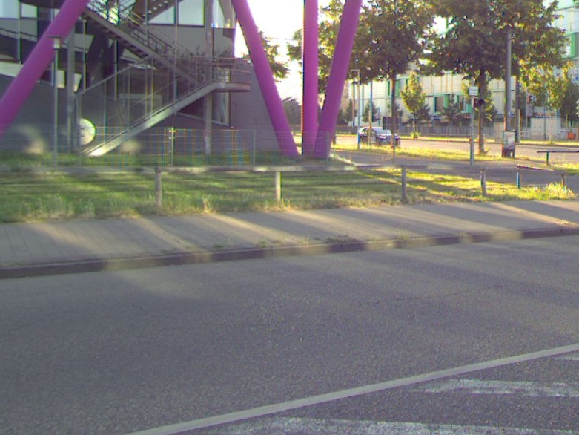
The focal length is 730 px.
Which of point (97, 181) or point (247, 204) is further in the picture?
point (97, 181)

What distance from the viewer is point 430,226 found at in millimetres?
11219

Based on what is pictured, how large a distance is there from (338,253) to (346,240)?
2.32 ft

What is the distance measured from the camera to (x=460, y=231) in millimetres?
10992

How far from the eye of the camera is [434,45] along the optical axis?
38219 mm

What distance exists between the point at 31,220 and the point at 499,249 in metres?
6.86

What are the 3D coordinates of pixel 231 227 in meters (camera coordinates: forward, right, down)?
(11.08, -0.79, 0.13)

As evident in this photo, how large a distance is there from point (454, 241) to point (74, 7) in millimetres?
23280

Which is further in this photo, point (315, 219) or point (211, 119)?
point (211, 119)

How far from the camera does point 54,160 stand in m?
25.6

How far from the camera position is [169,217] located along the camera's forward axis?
1202cm

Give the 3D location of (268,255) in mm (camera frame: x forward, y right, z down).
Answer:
(9580, -217, 452)

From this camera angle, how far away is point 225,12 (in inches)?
1439

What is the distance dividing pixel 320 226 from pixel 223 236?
1.71 metres

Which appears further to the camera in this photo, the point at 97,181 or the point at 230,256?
the point at 97,181

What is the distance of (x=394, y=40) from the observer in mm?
47367

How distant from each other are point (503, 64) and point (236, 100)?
13.8m

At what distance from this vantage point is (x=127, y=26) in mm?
32609

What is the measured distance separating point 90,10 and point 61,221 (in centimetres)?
2267

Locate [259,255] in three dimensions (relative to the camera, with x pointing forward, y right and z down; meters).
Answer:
(9.56, -0.33, 0.45)

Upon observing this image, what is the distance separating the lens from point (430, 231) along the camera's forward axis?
1084 centimetres

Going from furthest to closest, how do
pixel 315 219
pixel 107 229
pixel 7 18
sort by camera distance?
pixel 7 18 → pixel 315 219 → pixel 107 229

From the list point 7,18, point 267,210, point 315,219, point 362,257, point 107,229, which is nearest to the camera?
point 362,257
